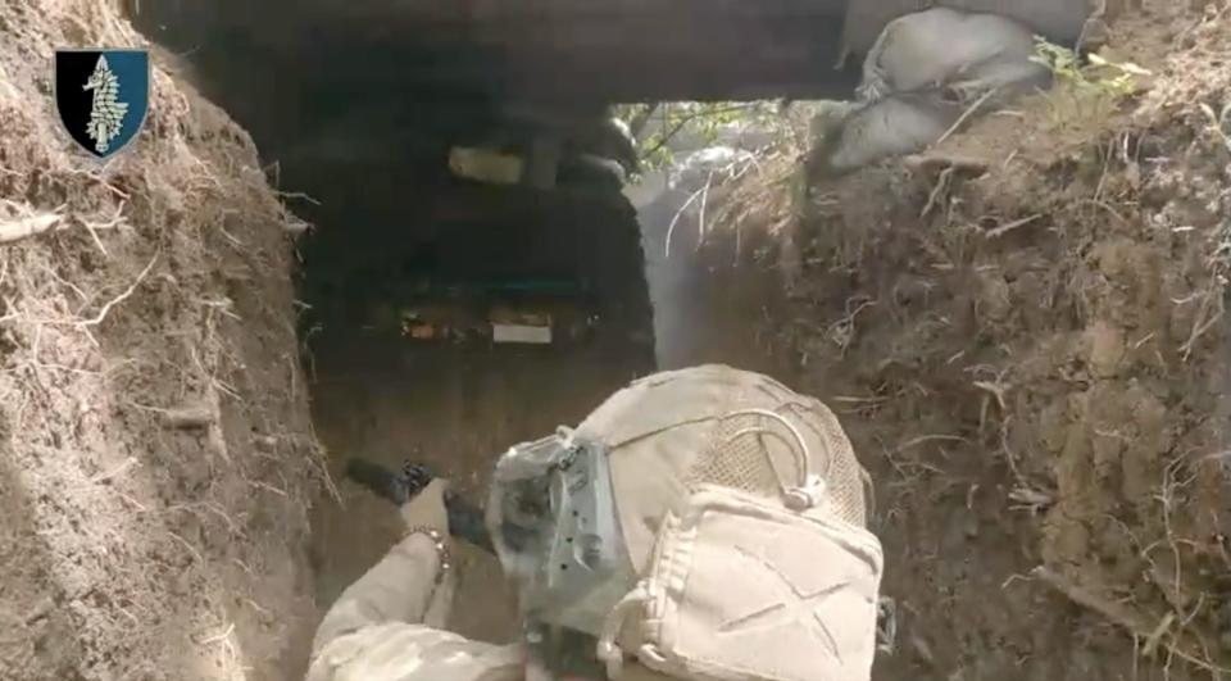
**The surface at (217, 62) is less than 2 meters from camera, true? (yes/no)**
No.

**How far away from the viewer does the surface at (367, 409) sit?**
About 4.19 meters.

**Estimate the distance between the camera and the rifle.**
About 3.58 meters.

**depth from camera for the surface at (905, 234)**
About 4.11 meters.

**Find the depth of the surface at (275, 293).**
About 4.06 meters.

